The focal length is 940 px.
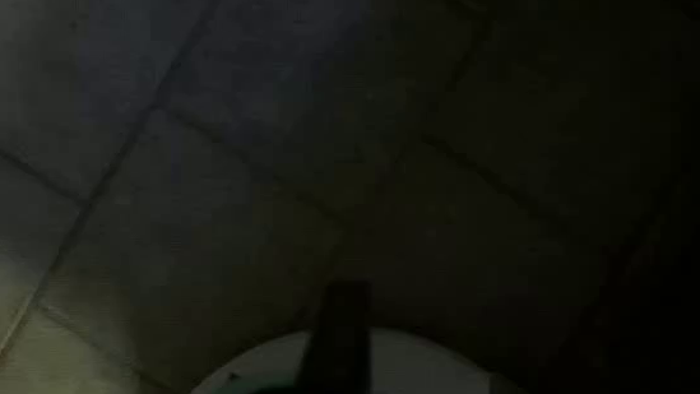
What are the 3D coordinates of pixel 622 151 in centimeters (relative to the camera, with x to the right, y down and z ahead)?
(33.9, -5.7, 113.6)

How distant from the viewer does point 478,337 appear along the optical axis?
3.864 feet

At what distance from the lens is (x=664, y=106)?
1.124 meters

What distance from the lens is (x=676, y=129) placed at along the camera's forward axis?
44.26 inches

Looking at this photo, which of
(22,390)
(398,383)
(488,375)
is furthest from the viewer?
(22,390)

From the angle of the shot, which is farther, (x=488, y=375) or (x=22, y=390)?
(x=22, y=390)

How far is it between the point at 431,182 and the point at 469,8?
221 millimetres

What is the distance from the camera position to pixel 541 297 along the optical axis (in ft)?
3.817

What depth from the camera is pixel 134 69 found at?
1.214 meters

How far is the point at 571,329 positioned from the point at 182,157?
0.539 metres

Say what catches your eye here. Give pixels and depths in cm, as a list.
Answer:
- white rounded shelf (436, 386): 95.6 cm

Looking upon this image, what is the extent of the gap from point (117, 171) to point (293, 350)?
1.150 ft

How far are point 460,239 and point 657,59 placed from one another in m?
0.329

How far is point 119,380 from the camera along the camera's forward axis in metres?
1.248

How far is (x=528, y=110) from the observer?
1.149 m

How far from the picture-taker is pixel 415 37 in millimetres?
1162

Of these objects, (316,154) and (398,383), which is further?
(316,154)

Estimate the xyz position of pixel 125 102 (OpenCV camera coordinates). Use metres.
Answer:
(-0.280, -0.119, 1.219)
